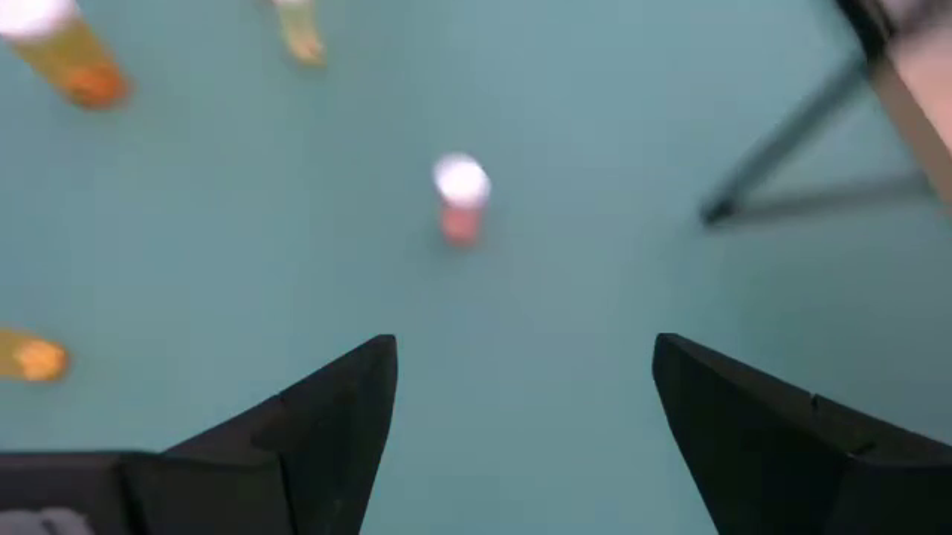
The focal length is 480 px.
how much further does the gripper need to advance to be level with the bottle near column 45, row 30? 209mm.
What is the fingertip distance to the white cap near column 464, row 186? 159mm.
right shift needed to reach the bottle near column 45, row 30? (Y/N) N.
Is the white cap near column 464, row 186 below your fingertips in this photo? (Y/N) N.
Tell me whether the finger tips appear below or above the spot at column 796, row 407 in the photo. Above.
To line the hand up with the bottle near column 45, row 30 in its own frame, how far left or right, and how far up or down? Left: 260mm, up: 88mm.
